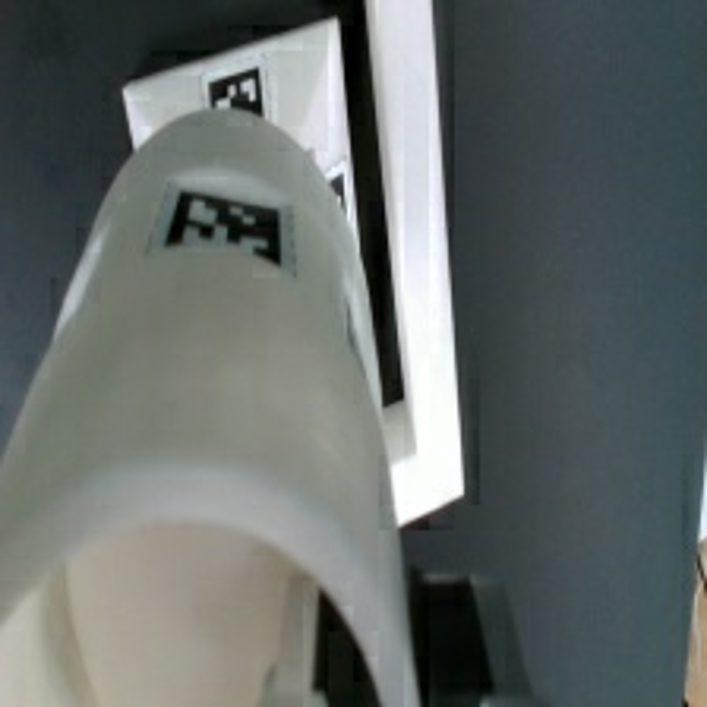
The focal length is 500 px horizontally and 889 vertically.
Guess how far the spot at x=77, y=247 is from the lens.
21.4 centimeters
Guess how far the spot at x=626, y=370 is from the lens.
26.5 centimeters
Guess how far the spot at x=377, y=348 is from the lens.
24.2 centimeters
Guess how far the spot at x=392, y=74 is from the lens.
18.4 centimeters
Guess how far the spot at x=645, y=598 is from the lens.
30.6 centimeters
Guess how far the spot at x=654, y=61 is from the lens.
22.8 centimeters
